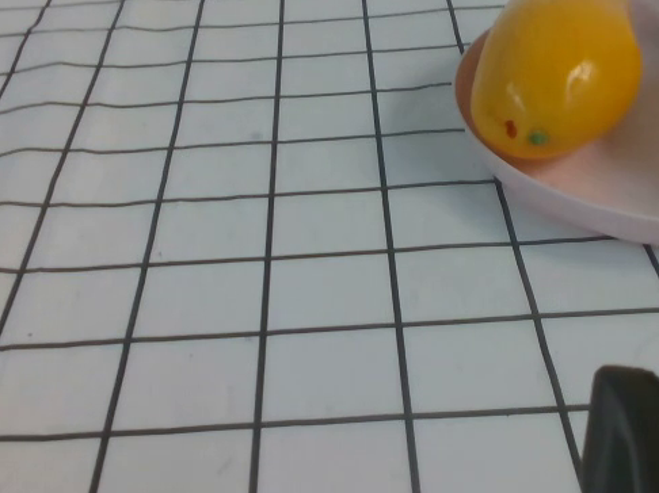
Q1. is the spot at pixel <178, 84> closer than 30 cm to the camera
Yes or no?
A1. No

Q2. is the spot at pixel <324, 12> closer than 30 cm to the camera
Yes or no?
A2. No

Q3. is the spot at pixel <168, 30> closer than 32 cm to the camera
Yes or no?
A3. No

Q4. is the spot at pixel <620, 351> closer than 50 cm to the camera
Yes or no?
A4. Yes

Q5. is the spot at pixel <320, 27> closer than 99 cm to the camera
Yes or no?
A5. Yes

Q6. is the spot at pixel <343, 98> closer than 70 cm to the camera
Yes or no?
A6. Yes

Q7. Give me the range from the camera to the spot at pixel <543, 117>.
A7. About 30.8 cm.

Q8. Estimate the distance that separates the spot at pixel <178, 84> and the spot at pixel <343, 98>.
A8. 8.9 cm

